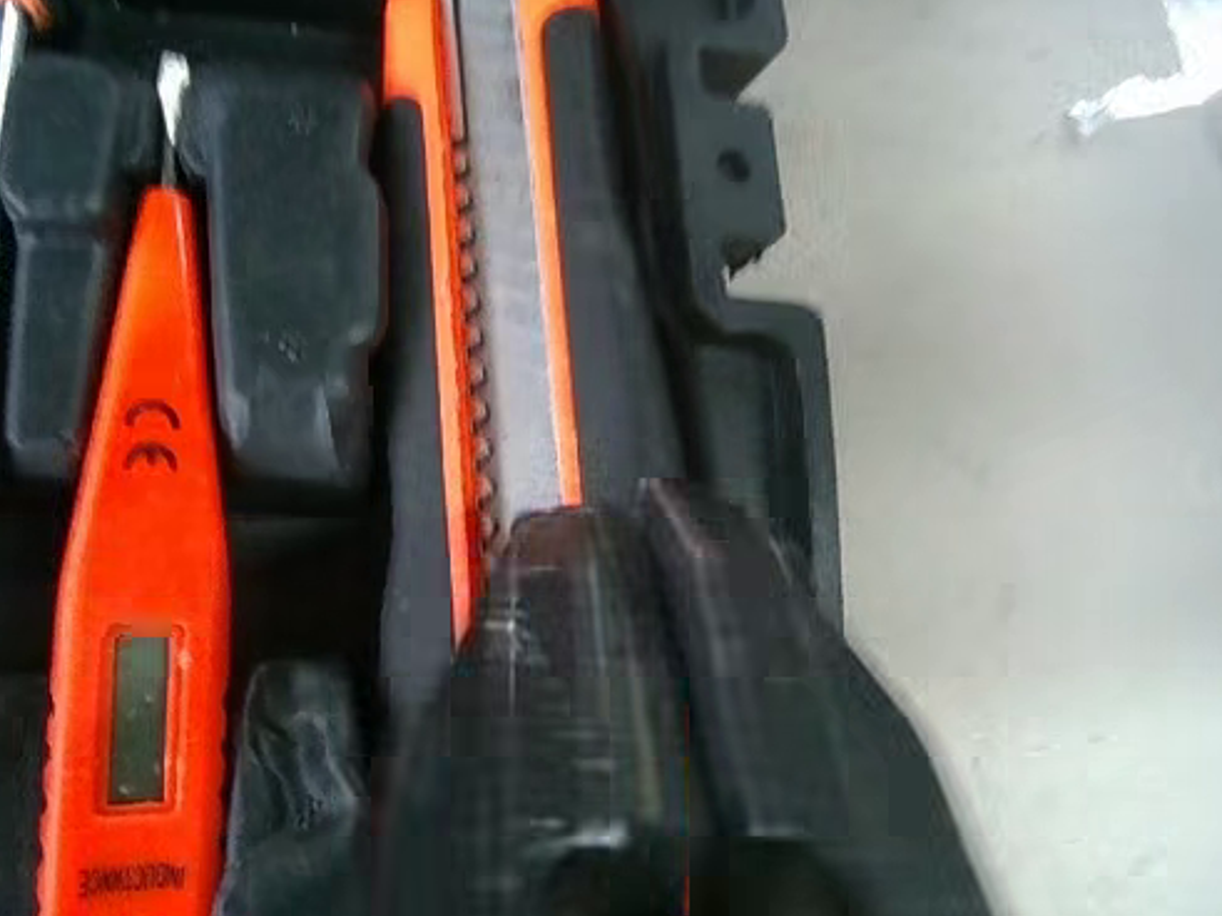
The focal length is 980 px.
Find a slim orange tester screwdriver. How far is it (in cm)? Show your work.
Position in the image: (128, 874)
Opposite edges: (65, 561), (224, 572)
Span in pixels = √((224 - 65)² + (572 - 561)²) = 159 px
Actual span ≈ 1.4 cm
Distance = focal length · actual span / span in pixels = 980 · 1.4 / 159 = 8.6 cm
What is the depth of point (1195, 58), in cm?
17.8
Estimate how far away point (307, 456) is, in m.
0.098
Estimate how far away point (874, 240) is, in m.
0.150
